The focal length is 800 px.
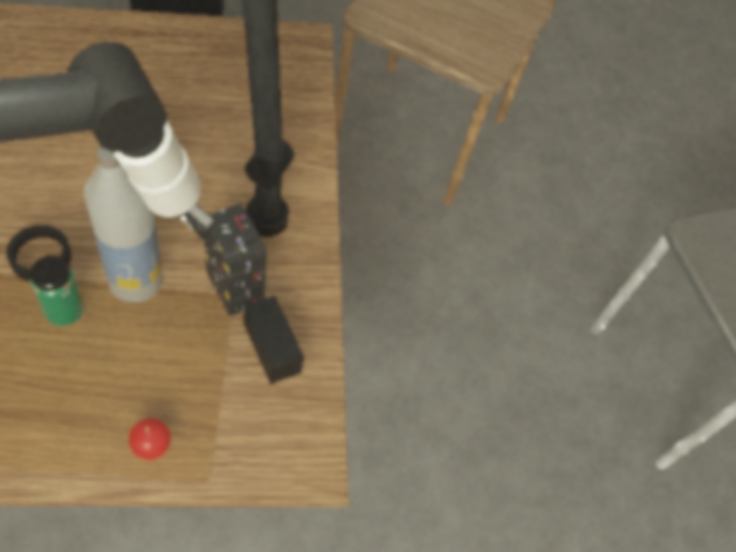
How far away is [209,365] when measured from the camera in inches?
48.35

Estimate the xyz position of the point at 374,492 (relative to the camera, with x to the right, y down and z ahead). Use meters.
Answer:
(0.013, 0.499, 1.830)

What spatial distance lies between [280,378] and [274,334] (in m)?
0.070

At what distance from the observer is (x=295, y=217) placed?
1.400 meters

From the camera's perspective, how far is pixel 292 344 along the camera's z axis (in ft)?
3.941

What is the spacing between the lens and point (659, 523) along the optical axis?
6.192ft

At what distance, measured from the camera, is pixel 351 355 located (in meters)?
2.011

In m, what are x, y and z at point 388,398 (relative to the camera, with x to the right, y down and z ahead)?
(0.050, 0.302, 1.961)

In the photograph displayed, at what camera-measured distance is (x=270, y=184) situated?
1.247m

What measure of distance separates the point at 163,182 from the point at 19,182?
606mm

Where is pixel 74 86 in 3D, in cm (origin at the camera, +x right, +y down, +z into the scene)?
(-27.5, -17.7, 74.4)

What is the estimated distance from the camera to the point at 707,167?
2527mm

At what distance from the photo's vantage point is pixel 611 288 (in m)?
2.232

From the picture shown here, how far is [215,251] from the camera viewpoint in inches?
46.74
